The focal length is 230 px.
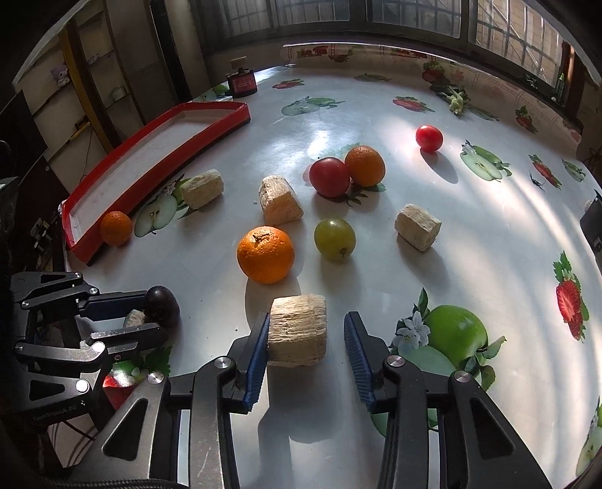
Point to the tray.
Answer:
(158,158)

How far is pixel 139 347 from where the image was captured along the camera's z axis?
10.5 centimetres

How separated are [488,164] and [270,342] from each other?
0.31m

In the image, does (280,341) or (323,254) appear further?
(323,254)

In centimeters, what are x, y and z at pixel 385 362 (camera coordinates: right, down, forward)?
(2.9, 3.9, 7.7)

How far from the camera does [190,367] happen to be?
4.71 inches

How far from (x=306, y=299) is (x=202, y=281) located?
0.09 meters

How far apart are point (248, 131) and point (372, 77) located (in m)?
0.38

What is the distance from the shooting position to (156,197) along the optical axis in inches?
8.57

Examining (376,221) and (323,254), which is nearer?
(323,254)

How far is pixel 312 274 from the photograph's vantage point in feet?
0.48

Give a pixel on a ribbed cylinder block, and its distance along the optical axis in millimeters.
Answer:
(297, 330), 100 millimeters

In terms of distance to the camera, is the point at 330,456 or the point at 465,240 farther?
the point at 465,240

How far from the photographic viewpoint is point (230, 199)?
7.68 inches

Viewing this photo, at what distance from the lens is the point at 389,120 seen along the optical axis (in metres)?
0.26

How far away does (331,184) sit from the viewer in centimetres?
16.8

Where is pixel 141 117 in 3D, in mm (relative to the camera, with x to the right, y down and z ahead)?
(-1430, -1222, 1329)

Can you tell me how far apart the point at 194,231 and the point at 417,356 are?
7.43 inches

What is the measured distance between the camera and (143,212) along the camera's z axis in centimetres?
20.6
